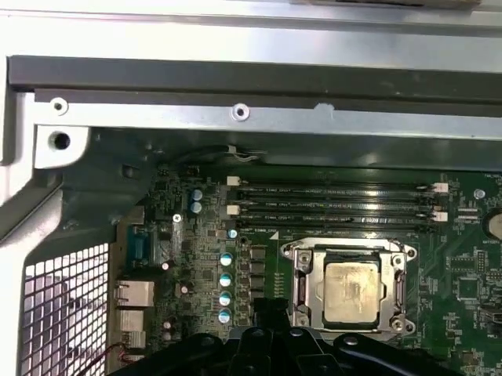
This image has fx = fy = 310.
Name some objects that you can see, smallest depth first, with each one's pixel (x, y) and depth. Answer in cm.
silver cpu processor: [341, 285], 22.4 cm
green motherboard: [222, 231], 22.9 cm
black memory slot: [256, 184], 23.1 cm
black memory slot: [270, 199], 23.1 cm
black memory slot: [281, 205], 23.2 cm
black memory slot: [319, 221], 23.2 cm

